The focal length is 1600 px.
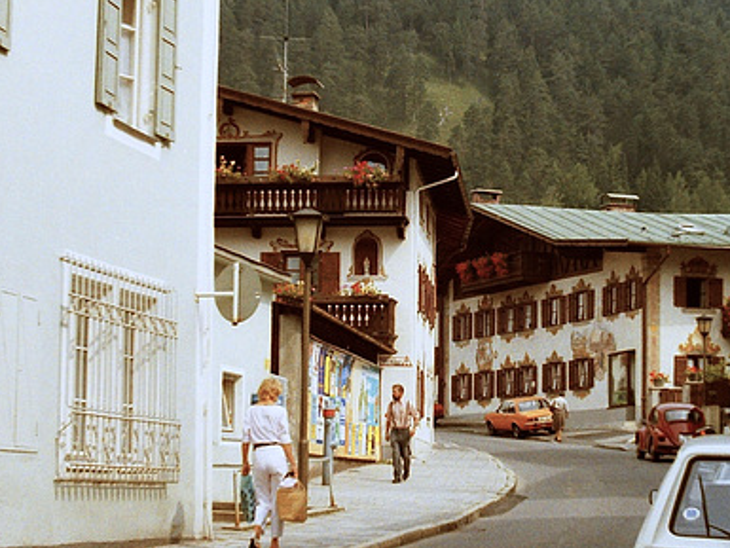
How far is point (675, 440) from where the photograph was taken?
37561 millimetres

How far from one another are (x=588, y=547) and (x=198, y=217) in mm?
5547

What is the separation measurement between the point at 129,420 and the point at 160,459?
88 cm

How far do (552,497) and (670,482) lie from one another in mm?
17524

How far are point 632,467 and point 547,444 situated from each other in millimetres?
13669

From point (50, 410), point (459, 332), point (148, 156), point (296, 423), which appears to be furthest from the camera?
point (459, 332)

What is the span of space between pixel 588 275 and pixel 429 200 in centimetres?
1737

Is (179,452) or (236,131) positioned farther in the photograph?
(236,131)

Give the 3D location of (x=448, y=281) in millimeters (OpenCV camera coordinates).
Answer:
(3620, 330, 69470)

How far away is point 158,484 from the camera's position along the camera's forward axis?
1596cm

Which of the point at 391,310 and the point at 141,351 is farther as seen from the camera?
the point at 391,310

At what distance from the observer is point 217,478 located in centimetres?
2107

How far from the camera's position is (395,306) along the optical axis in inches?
1636

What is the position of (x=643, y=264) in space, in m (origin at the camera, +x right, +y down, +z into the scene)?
(10.35, -0.35, 59.11)

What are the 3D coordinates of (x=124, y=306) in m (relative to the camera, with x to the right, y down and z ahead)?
(-2.28, 0.31, 15.37)

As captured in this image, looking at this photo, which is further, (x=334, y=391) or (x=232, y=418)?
(x=334, y=391)

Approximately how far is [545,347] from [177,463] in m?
48.3

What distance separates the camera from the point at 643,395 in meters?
58.1

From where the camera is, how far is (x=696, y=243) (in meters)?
58.5

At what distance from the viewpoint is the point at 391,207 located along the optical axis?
1636 inches

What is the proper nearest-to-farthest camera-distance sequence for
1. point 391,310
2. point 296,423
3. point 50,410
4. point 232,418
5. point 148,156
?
point 50,410, point 148,156, point 232,418, point 296,423, point 391,310

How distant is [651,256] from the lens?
193 ft

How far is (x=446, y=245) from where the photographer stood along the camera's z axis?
183ft
